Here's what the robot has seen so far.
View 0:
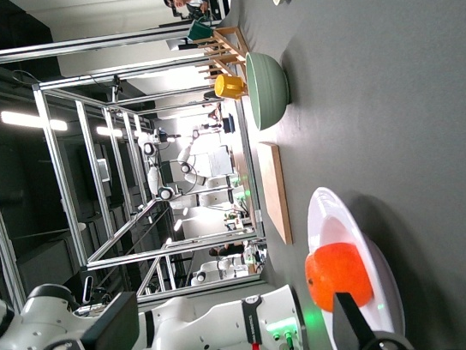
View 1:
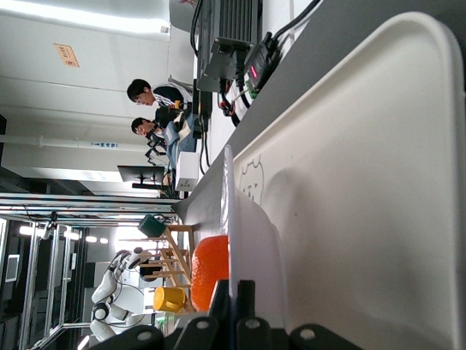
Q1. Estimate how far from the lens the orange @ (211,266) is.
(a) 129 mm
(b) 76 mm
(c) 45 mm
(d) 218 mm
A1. (d) 218 mm

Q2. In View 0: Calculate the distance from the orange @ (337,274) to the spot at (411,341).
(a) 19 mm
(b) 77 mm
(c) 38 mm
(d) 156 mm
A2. (b) 77 mm

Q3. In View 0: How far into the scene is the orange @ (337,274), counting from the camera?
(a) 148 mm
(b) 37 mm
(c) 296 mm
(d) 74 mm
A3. (c) 296 mm

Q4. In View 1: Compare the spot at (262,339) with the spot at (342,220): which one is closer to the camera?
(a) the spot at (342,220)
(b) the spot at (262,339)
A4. (b) the spot at (262,339)

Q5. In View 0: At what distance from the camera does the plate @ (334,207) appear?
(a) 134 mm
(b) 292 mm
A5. (b) 292 mm

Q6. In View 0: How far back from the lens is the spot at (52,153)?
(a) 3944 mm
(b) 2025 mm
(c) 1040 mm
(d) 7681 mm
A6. (b) 2025 mm

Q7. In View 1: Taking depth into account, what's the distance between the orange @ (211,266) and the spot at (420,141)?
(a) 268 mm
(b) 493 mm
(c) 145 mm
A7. (c) 145 mm

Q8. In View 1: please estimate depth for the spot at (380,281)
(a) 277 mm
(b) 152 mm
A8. (b) 152 mm

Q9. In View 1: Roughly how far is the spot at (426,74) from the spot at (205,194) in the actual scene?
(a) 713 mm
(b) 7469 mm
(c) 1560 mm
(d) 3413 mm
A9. (a) 713 mm

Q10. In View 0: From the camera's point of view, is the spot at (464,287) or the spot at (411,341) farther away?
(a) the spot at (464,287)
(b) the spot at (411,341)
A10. (b) the spot at (411,341)

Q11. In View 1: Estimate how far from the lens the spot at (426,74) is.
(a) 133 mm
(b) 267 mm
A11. (a) 133 mm

